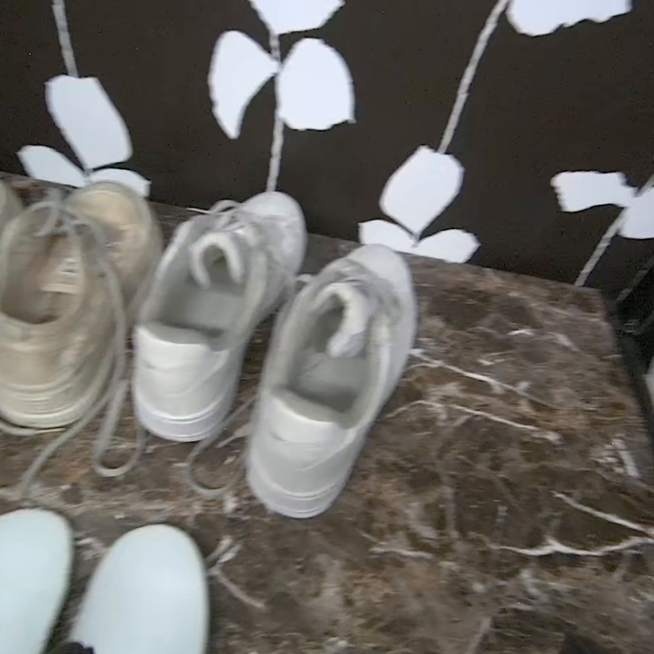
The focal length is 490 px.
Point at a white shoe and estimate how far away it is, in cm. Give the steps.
Position in the image: (231, 263)
Edge pixels: (153, 281), (253, 330)
Span in pixels = √((253 − 153)² + (330 − 281)²) = 111 px
Actual span ≈ 8.3 cm
Depth = focal length × actual span ÷ span in pixels = 490 × 8.3 ÷ 111 = 36.6 cm
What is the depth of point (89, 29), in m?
0.446
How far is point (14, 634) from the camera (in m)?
0.292
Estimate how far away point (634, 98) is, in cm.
44.8
